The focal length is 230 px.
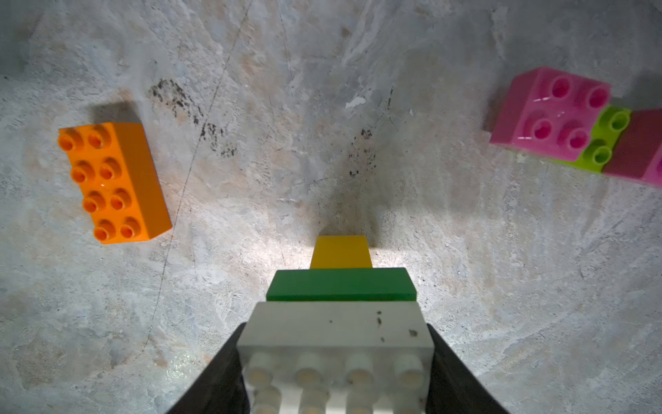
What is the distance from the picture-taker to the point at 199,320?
6.63 inches

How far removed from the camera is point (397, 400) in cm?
7.5

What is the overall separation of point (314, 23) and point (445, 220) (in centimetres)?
12.9

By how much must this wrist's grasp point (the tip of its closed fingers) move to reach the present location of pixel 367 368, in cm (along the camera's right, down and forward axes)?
(0.9, -0.4, -2.4)

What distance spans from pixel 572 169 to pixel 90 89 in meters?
0.283

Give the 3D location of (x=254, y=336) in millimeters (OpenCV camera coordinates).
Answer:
(-27, 41, 77)

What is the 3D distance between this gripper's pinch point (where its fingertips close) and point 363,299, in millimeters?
18

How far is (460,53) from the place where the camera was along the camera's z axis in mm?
124

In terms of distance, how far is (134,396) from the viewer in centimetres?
18.7

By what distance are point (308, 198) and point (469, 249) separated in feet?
0.356

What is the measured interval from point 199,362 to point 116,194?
0.129 metres

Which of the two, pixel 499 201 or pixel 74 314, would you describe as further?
pixel 74 314

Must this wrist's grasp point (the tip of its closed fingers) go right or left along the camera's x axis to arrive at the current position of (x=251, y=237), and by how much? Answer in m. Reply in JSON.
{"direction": "left", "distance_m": 0.056}

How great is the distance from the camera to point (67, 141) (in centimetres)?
12.3

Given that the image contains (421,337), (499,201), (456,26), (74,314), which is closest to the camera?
(421,337)

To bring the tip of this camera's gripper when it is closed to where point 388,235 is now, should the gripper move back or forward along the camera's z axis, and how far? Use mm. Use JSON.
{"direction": "forward", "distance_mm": 55}

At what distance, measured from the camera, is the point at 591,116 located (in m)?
0.104

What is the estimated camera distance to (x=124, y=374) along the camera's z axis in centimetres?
18.2

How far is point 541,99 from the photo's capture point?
0.338ft

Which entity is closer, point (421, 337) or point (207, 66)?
point (421, 337)

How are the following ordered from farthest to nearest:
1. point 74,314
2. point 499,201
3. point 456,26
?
point 74,314, point 499,201, point 456,26

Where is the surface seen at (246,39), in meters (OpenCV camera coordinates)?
(-0.048, -0.082, 0.124)

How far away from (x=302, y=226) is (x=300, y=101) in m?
0.070

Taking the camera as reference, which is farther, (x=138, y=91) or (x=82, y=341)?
(x=82, y=341)

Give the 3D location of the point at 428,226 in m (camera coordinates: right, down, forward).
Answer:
(0.058, 0.013, 0.148)

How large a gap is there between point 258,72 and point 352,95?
53 mm

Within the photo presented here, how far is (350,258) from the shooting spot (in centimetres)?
12.4
